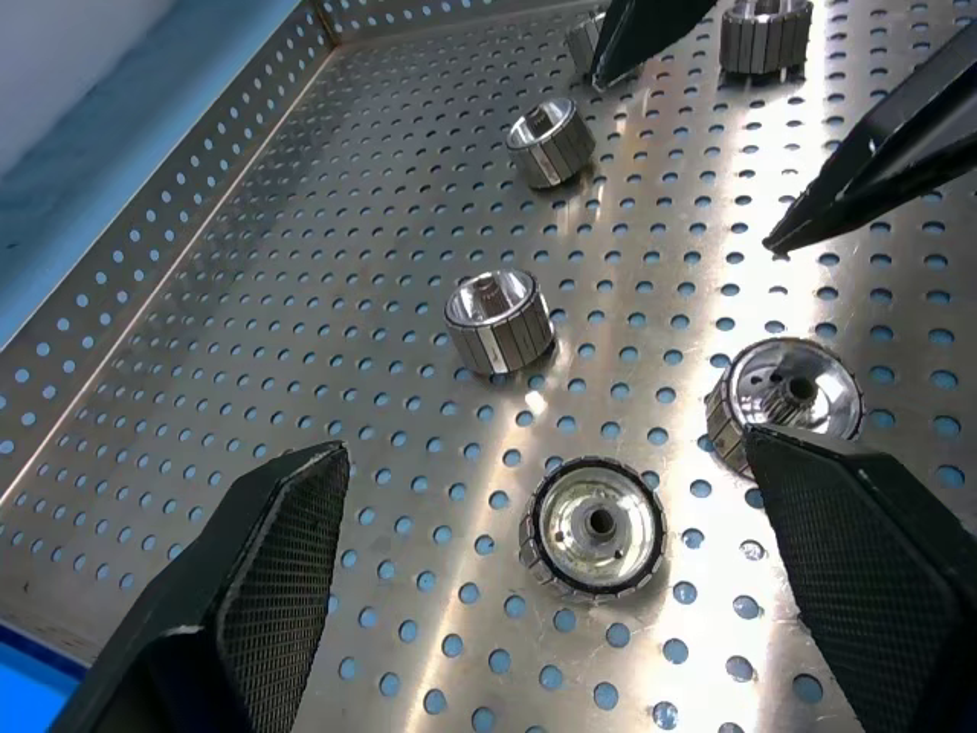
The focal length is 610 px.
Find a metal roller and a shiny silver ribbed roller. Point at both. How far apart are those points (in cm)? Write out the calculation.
Metal roller: pixel (765, 34), depth ≈ 26.6 cm
Shiny silver ribbed roller: pixel (496, 316), depth ≈ 21.8 cm
Difference across the image ≈ 17.9 cm
Depth difference = 26.6 − 21.8 = 4.8 cm
Distance = √(difference across the image² + depth difference²) = √(17.9² + 4.8²) = 18.5 cm
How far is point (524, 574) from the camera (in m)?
0.186
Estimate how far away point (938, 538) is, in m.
0.065
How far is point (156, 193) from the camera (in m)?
0.352
